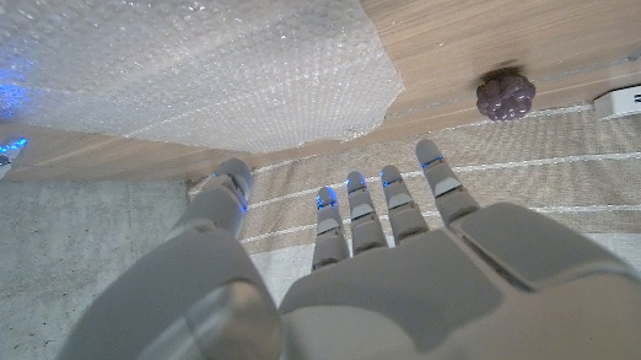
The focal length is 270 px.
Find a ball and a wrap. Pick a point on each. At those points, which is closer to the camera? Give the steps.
Ball: pixel (505, 93), depth ~ 34.9 cm
Wrap: pixel (176, 54), depth ~ 23.1 cm
Depths: 23.1 < 34.9
Answer: wrap
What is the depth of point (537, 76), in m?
0.410
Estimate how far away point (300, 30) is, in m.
0.218
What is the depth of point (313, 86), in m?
0.328
